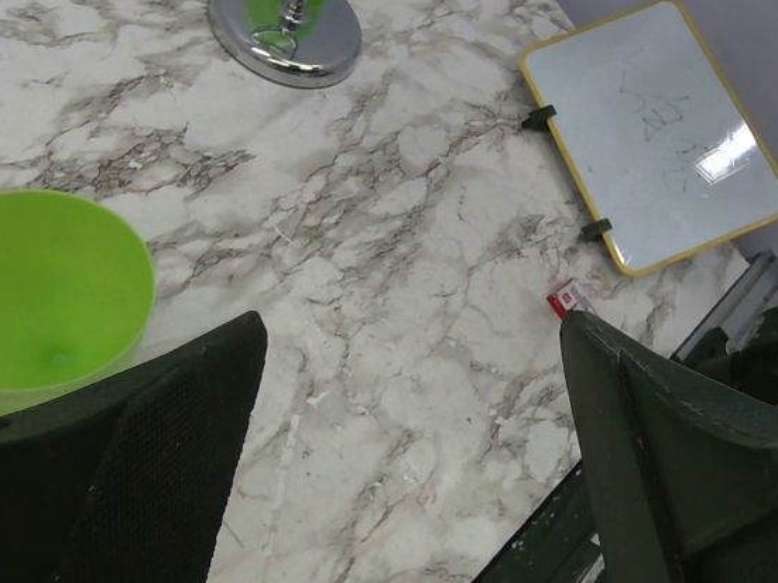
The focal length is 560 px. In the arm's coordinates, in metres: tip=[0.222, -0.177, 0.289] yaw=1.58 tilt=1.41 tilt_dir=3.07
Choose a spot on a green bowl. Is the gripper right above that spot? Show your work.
Green bowl: at (69, 278)
Where the gripper would land: (232, 466)
Offset right in the image ≈ -0.107 m
Offset up in the image ≈ 0.066 m
Image right, in the arm's axes = (cos(yaw), sin(yaw)) = (cos(1.58), sin(1.58)) = (-0.009, 1.000)
Image up, in the arm's axes = (-sin(yaw), cos(yaw)) = (-1.000, -0.009)
Move = offset right × image right + offset up × image up = -0.107 × (-0.009, 1.000) + 0.066 × (-1.000, -0.009) = (-0.065, -0.108) m
New position = tip + move = (0.222, -0.177) + (-0.065, -0.108) = (0.157, -0.285) m
Distance to move = √((-0.065)² + (-0.108)²) = 0.126 m
Lined up (within 0.02 m)? 0.126 ≥ 0.02, so no
